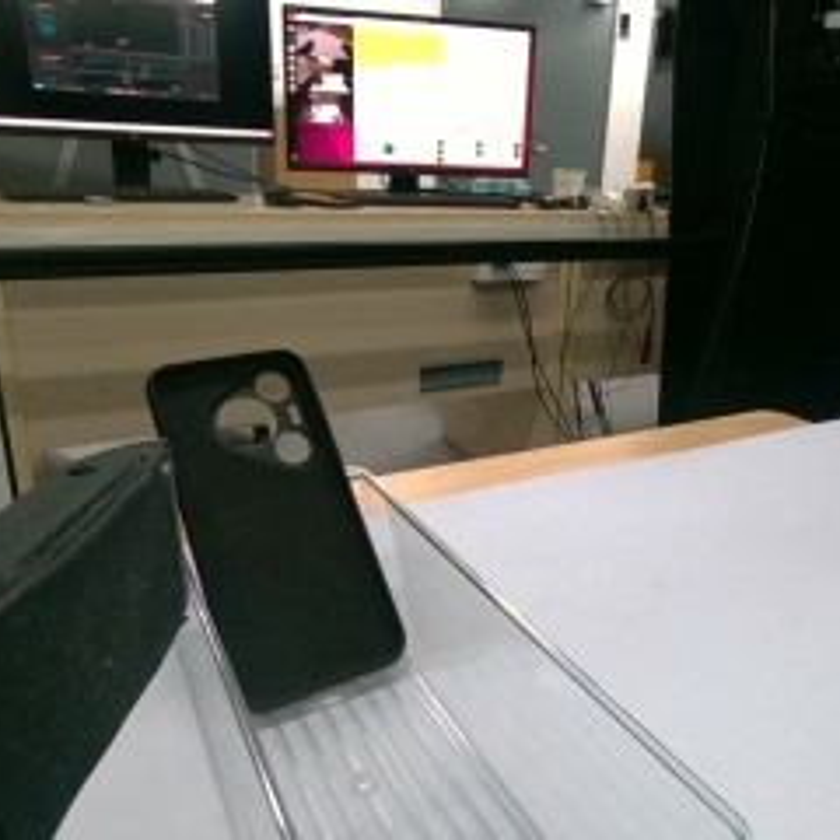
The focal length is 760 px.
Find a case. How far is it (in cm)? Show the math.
Position in the image: (274, 526)
Edges: (211, 357), (332, 686)
Size in the image = sqrt((332 - 211)^2 + (686 - 357)^2) = 351 px
Real size: about 16.7 cm
Depth = focal length * real size / size in the image = 760 * 16.7 / 351 = 36.2 cm
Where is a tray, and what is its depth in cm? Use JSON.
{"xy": [456, 736], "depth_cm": 30.5}
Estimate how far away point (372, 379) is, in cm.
166.0
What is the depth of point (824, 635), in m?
0.387
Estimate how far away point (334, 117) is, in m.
1.811
